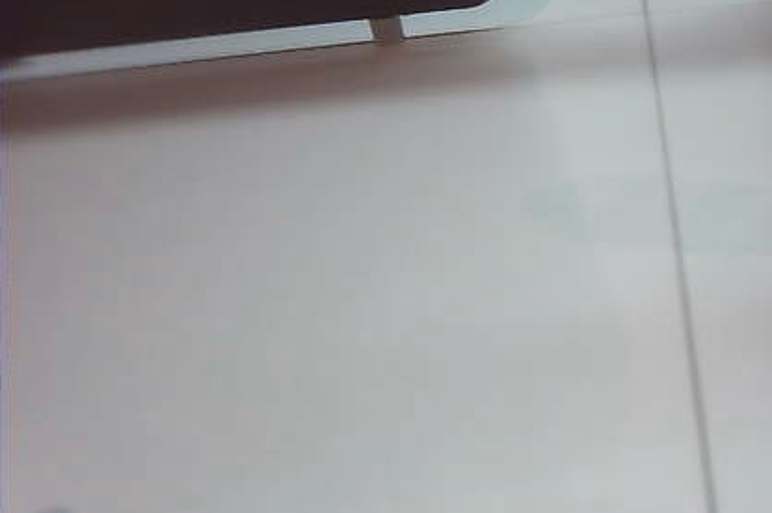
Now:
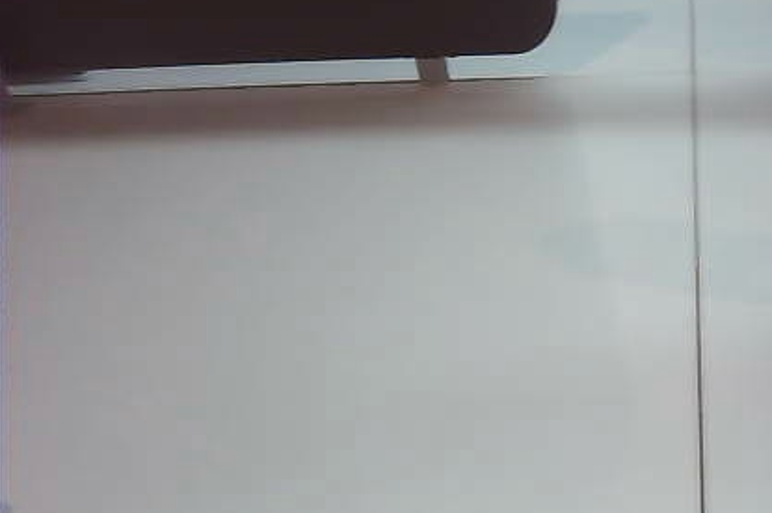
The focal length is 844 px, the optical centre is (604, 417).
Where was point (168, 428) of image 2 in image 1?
[202, 419]
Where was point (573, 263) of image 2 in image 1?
[556, 225]
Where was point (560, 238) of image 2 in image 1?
[540, 201]
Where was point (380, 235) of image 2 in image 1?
[365, 210]
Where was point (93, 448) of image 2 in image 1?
[136, 445]
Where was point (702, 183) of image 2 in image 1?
[668, 132]
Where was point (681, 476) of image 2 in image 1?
[683, 425]
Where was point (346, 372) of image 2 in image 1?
[360, 351]
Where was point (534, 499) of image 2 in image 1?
[554, 457]
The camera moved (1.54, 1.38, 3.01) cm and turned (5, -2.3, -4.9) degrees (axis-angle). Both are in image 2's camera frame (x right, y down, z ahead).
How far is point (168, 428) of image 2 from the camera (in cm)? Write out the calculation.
Match in image 1: (202, 419)
Lens distortion: small
Without the rotation = (202, 419) rotated by (-5, 2.3, 4.9) degrees = (240, 460)
Shift in x = 240 - 168 = 72 px
Pixels from centre = 240 - 604 = -364 px
Depth = (focal length * move right - pixels from centre * move ahead) / shift = (844 * 1.54 - (-364) * 3.01) / 72 = (1299.76 - (-1095.64)) / 72 = 2395.4 / 72 = 33.3 cm
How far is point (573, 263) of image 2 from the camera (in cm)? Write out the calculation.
Match in image 1: (556, 225)
Lens distortion: small
Without the rotation = (556, 225) rotated by (-5, 2.3, 4.9) degrees = (604, 299)
Shift in y = 299 - 263 = 36 px
Pixels from centre = 299 - 417 = -118 px
Depth = (focal length * move down - pixels from centre * move ahead) / shift = (844 * 1.38 - (-118) * 3.01) / 36 = (1164.72 - (-355.18)) / 36 = 1519.9 / 36 = 42.2 cm
